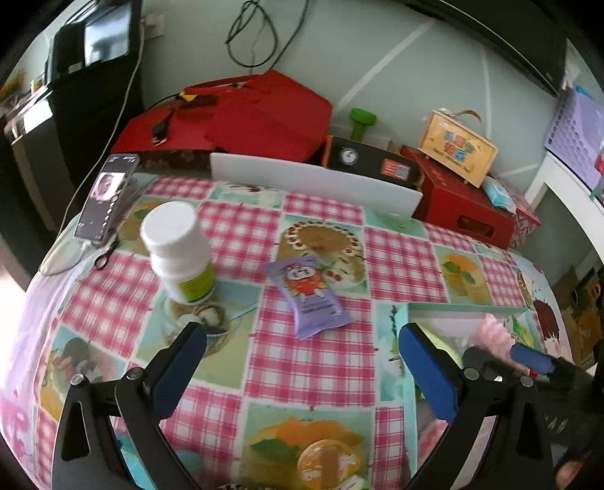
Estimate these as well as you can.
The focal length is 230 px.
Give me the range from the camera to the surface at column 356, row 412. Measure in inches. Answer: 6.9 in from the camera.
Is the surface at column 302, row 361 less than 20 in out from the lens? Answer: Yes.
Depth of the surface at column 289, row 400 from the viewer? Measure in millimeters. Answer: It's roughly 178 mm from the lens.
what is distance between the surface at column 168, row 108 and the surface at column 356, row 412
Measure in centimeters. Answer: Somewhere around 69.2 cm.
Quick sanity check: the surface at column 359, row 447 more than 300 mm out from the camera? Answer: No.
